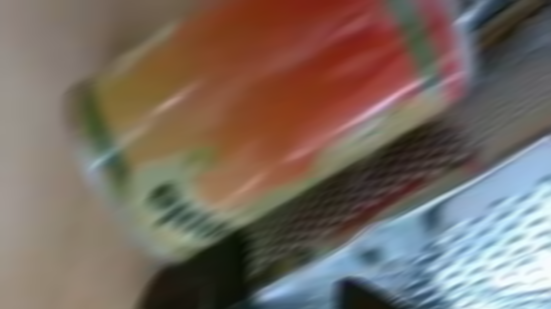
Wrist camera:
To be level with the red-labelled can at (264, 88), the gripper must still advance 1 in.
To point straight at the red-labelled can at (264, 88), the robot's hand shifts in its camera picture up.
